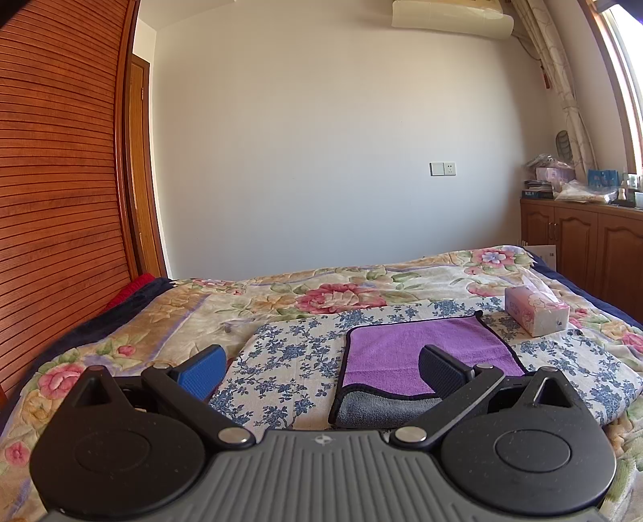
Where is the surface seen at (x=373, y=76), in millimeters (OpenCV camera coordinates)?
(312, -1309, 1603)

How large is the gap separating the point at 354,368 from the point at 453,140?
179.0cm

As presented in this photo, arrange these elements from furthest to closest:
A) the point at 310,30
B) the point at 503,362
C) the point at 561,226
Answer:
1. the point at 310,30
2. the point at 561,226
3. the point at 503,362

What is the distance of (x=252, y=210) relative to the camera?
1.874 m

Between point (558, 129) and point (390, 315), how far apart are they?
2.127m

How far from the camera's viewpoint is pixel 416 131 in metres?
1.691

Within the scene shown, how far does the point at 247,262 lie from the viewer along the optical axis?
6.465ft

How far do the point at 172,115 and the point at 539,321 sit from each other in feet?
7.578

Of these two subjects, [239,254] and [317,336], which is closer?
[317,336]

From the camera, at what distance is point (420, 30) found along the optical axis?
4.828ft

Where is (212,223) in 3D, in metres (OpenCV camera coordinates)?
(-0.759, -0.372, 1.908)

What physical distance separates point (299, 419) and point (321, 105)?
183.2 centimetres

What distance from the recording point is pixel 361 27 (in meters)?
1.494

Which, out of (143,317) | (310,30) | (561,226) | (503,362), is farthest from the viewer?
(310,30)

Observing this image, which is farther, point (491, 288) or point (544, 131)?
point (544, 131)

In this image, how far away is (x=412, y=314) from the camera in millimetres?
677

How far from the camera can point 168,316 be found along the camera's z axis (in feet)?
2.501

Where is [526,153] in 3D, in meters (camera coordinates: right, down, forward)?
(1.435, -0.885, 1.645)

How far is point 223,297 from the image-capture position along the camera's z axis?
980 mm

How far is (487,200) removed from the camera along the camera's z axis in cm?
176.5

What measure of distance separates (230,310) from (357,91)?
1.577 metres

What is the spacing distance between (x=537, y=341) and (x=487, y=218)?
1.625 meters

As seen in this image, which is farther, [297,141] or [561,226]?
[297,141]
